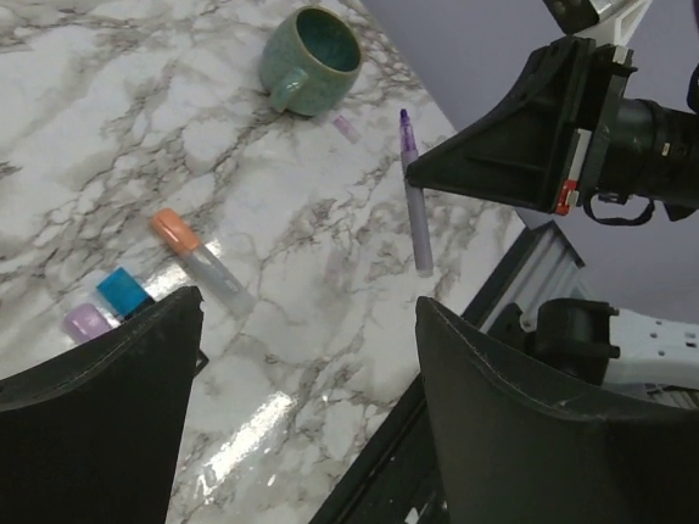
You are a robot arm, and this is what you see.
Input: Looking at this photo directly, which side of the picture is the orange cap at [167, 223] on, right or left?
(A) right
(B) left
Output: B
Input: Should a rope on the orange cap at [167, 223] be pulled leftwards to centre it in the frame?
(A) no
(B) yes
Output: A
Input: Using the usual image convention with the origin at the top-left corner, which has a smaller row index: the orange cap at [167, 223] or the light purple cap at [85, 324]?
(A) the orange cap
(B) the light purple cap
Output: A
